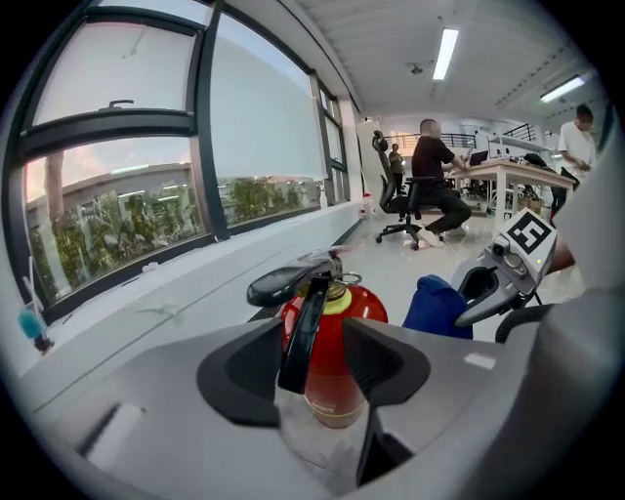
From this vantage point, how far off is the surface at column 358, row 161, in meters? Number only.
2.481
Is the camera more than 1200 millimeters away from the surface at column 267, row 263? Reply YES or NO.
NO.
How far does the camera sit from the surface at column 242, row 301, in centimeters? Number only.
53.1
